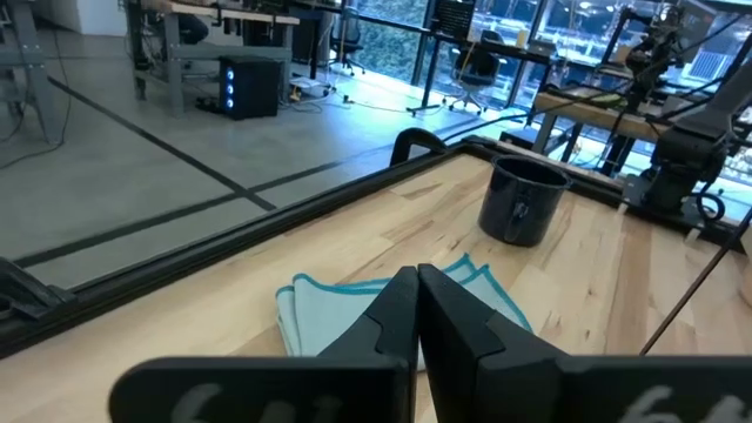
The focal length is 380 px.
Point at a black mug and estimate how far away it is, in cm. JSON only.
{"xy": [529, 186], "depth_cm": 45.5}
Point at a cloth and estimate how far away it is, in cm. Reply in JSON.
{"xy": [320, 307], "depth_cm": 31.6}
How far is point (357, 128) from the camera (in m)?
3.61
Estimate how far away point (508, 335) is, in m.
0.07
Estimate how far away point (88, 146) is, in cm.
236.1
